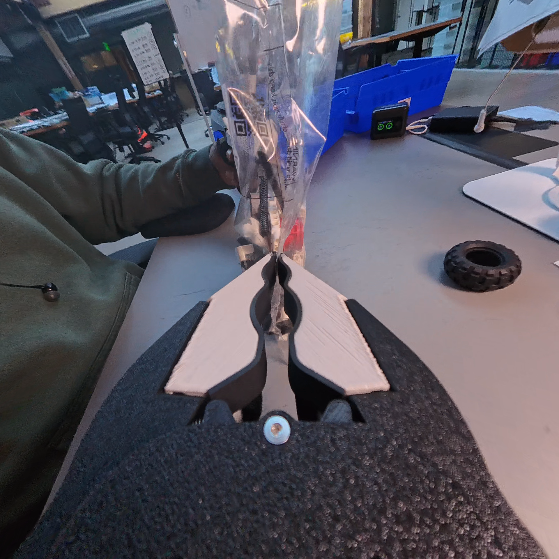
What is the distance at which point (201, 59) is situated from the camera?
6.380ft

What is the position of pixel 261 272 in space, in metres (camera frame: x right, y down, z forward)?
(-0.009, -0.004, 0.115)

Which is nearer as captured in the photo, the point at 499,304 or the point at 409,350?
the point at 409,350

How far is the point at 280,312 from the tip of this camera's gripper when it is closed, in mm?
42

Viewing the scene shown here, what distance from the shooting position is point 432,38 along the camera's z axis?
178.18 inches

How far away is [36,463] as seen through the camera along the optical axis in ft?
0.633

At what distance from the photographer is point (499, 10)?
265 millimetres

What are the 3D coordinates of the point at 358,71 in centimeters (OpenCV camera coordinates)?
(100.7, -266.0, 299.9)

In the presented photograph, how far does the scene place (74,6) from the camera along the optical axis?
475.0 cm

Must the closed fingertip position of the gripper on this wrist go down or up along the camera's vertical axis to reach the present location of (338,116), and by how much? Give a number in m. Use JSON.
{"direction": "up", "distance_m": 0.385}

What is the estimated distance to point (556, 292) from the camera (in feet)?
0.667

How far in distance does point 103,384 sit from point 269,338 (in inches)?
6.68

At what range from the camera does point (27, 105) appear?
436.0 cm

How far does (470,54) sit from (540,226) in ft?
20.672

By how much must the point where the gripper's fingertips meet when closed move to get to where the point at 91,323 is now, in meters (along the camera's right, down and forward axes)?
(-0.207, 0.063, 0.107)

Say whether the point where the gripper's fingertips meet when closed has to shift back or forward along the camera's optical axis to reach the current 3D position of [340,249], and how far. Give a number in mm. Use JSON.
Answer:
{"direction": "forward", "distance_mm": 151}

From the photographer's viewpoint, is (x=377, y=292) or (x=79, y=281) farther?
(x=79, y=281)

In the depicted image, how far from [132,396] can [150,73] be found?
2705mm

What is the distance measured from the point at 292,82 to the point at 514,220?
1.029ft

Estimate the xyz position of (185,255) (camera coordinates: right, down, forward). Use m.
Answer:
(-0.150, -0.039, 0.373)

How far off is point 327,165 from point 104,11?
795.3 cm

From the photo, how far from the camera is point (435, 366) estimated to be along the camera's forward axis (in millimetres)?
181

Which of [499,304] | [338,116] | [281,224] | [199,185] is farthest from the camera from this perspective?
[338,116]

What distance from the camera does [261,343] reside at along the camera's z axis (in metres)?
0.077

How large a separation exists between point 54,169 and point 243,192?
15.77 inches

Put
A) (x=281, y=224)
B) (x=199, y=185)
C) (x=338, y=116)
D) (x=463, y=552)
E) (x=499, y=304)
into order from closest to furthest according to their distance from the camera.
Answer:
(x=463, y=552) → (x=281, y=224) → (x=499, y=304) → (x=199, y=185) → (x=338, y=116)

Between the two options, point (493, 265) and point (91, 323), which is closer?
point (493, 265)
